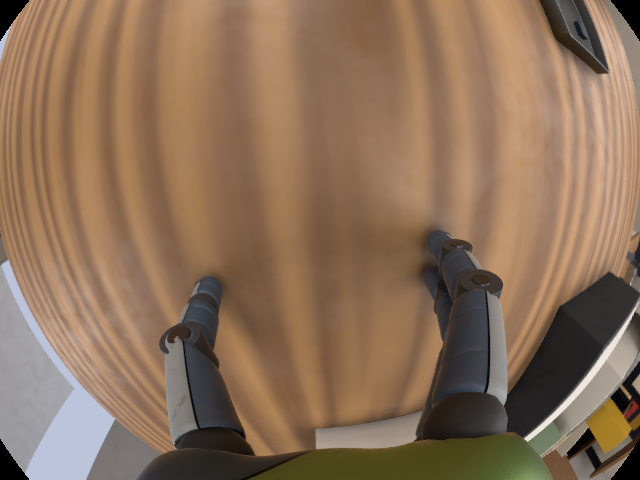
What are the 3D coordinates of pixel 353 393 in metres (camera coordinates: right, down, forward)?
(0.031, 0.144, 0.177)

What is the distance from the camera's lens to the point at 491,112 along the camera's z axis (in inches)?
3.80

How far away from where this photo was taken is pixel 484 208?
0.118 m

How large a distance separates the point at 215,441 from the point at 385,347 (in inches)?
5.74

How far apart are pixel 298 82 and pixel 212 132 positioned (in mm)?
51

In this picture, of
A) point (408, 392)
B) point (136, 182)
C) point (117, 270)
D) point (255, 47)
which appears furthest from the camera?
point (408, 392)

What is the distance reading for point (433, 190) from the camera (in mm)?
115

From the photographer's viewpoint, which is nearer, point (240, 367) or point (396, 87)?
point (396, 87)

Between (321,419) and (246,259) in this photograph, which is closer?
(246,259)

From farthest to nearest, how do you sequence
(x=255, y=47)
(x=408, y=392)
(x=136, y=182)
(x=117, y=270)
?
(x=408, y=392) → (x=117, y=270) → (x=136, y=182) → (x=255, y=47)

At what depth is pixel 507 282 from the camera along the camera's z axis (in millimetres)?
140

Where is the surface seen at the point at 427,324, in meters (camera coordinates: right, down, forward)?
(0.080, 0.063, 0.149)

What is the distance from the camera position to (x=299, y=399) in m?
0.180

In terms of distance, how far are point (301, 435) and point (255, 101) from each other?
0.345 m

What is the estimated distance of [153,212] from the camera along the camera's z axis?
0.115 meters

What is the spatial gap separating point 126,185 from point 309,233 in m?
0.126

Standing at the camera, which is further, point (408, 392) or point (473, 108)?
point (408, 392)

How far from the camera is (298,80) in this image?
0.308ft

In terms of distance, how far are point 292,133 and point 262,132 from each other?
1.5 cm

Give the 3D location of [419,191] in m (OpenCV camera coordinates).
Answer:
(0.055, -0.027, 0.115)

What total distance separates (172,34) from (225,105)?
0.234 ft

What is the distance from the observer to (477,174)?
0.364ft

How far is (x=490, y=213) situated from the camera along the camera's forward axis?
0.120 m
